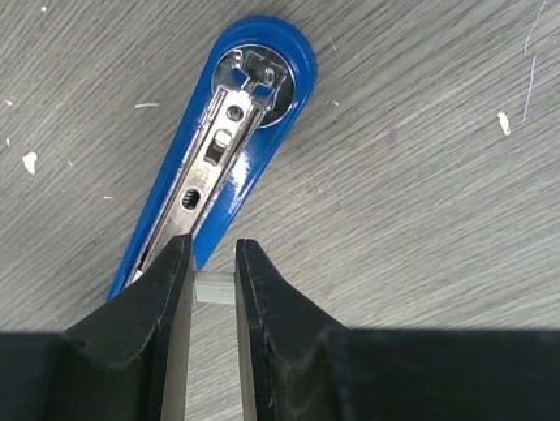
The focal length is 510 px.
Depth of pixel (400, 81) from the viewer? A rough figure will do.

Pixel (400, 81) sits about 17 cm away.

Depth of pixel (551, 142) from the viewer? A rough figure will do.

Pixel (551, 142) sits about 17 cm away.

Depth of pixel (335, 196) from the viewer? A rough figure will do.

Pixel (335, 196) sits about 20 cm away.

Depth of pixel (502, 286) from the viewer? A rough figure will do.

Pixel (502, 286) sits about 21 cm away.

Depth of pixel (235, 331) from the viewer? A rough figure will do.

Pixel (235, 331) sits about 24 cm away.

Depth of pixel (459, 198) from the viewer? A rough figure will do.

Pixel (459, 198) sits about 19 cm away.

